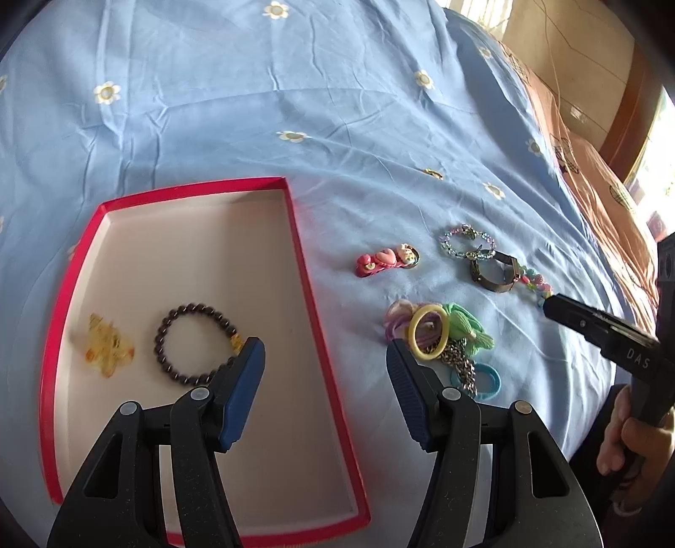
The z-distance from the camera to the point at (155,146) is 29.0 cm.
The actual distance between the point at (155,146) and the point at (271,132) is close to 18.0 cm.
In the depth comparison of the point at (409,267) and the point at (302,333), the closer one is the point at (302,333).
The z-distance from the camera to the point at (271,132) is 33.3 cm.
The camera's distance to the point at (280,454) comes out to 12.7 cm.
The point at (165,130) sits 29.7 cm from the camera.
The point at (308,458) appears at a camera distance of 12.7 cm.
